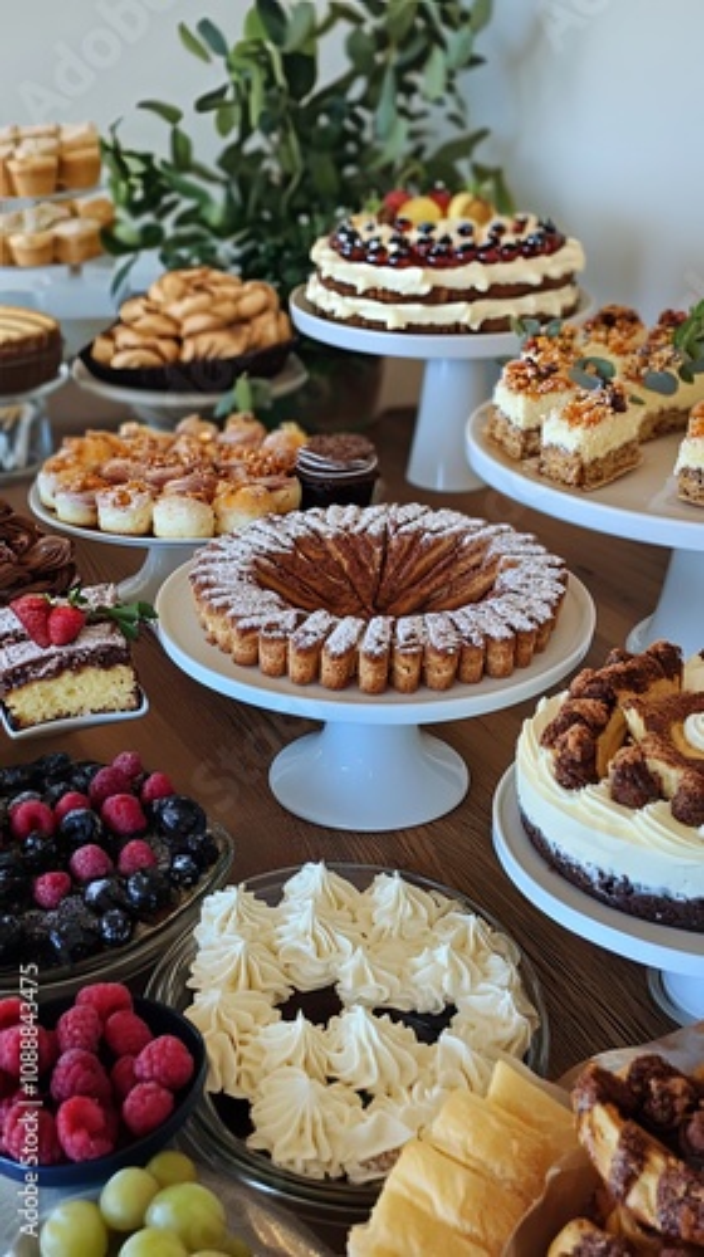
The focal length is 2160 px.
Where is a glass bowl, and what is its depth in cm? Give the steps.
Pixel: (235, 1114)
Edges: (240, 1175), (436, 883)
Size in pixels = √((436 - 240)² + (1175 - 883)²) = 352 px
Physical size ≈ 18.1 cm
Depth = focal length × physical size / size in pixels = 2160 × 18.1 / 352 = 111.1 cm
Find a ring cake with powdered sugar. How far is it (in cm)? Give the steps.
Pixel: (380, 599)
Edges: (194, 594), (561, 599)
Size in pixels = √((561 - 194)² + (599 - 594)²) = 367 px
Physical size ≈ 24.7 cm
Depth = focal length × physical size / size in pixels = 2160 × 24.7 / 367 = 145.4 cm
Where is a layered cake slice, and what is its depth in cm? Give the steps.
Pixel: (592, 438)
Edges: (549, 478), (629, 400)
Size in pixels = √((629 - 549)² + (478 - 400)²) = 112 px
Physical size ≈ 8.1 cm
Depth = focal length × physical size / size in pixels = 2160 × 8.1 / 112 = 156.2 cm
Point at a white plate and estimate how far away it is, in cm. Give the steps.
Pixel: (353, 700)
Edges: (167, 649), (564, 675)
Size in pixels = √((564 - 167)² + (675 - 649)²) = 398 px
Physical size ≈ 25.3 cm
Depth = focal length × physical size / size in pixels = 2160 × 25.3 / 398 = 137.3 cm
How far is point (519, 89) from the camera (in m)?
2.330
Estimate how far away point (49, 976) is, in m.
1.215
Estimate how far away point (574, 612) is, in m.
1.463
